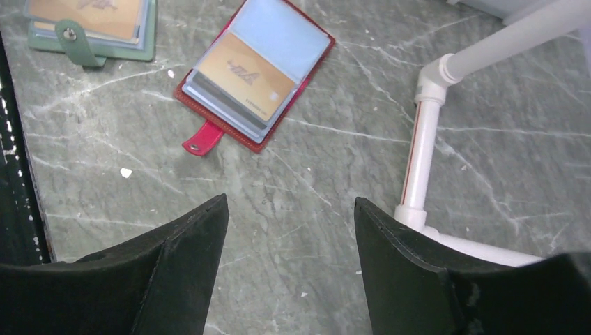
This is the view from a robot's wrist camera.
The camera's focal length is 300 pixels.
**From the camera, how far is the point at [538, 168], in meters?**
0.410 m

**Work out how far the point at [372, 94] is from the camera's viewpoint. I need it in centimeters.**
35.6 cm

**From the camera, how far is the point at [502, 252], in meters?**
0.358 m

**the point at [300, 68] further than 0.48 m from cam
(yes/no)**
No

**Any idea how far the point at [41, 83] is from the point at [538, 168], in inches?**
23.1 in

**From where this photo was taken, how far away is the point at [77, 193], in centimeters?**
27.8 cm

